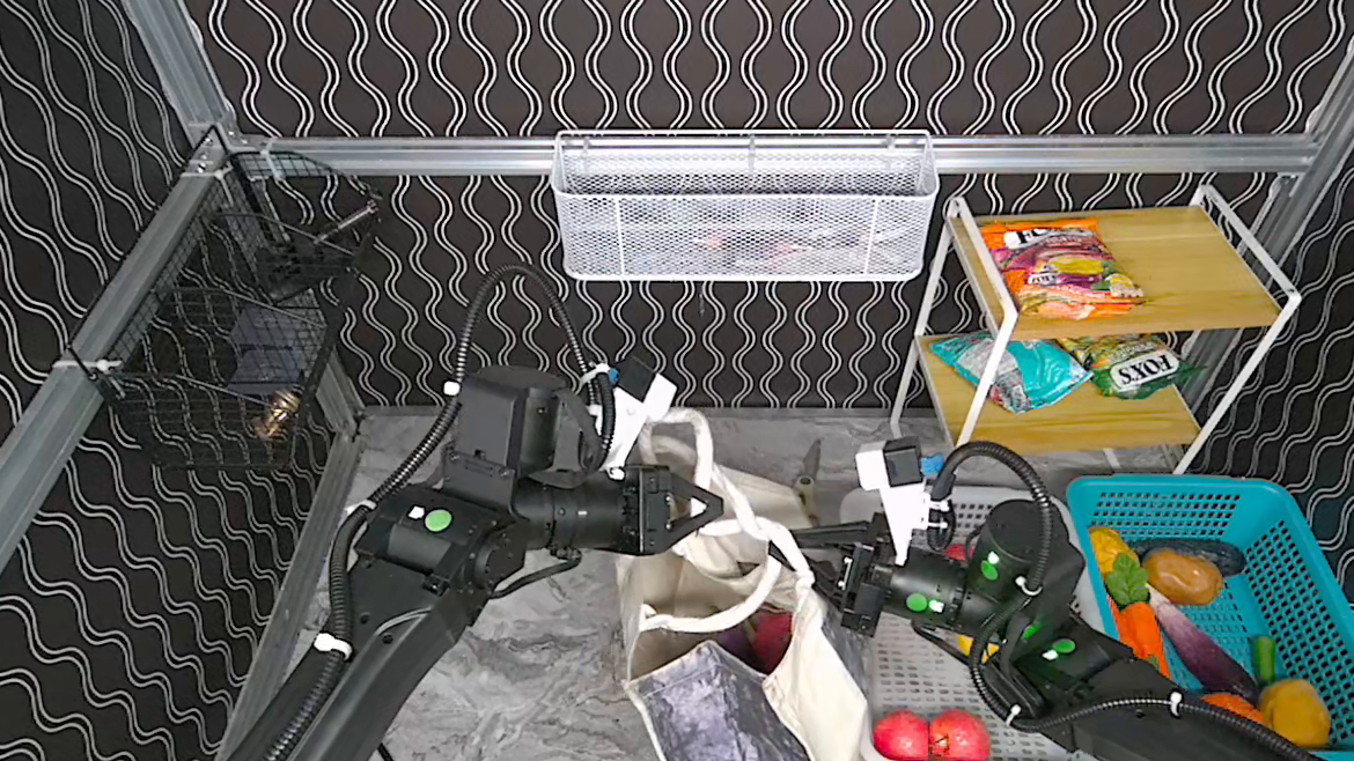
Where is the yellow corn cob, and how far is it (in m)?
(1110, 544), 1.021 m
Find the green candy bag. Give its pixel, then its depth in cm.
(1134, 366), 101.9 cm
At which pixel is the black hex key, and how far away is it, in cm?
(389, 754), 91.3 cm
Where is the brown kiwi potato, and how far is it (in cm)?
(1194, 584), 100.0 cm
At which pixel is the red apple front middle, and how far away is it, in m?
(956, 737), 0.867 m
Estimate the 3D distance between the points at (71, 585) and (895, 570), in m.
0.690
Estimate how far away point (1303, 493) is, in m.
0.984
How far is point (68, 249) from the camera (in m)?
0.733
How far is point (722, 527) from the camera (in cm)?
69.5
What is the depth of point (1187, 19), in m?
0.862
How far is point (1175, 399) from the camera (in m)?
1.023
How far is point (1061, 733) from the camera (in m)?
0.604
